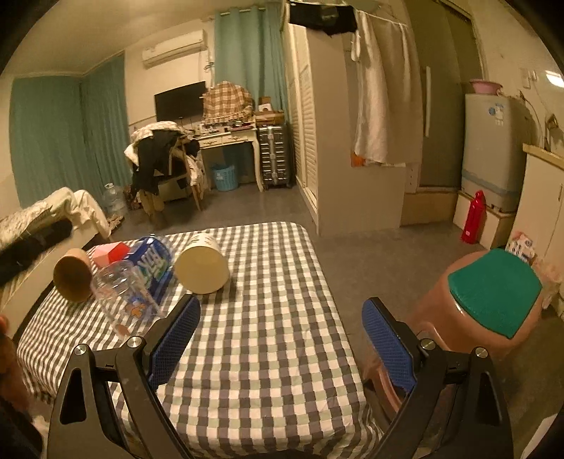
> 2 meters: is pixel (99, 212) farther than that from the camera? Yes or no?
No.
> Work out which of pixel (381, 260) and pixel (233, 81) is closer to the camera.
Pixel (381, 260).
> Depth reading at pixel (212, 103)?
2.11 meters.
> Say the depth of pixel (398, 219).
1.38 meters.
> Answer this for the image: pixel (224, 273) closer to the camera than pixel (306, 97)? Yes or no?
Yes.
> How far is it from pixel (224, 273) over to pixel (306, 97)?
1.62 meters.
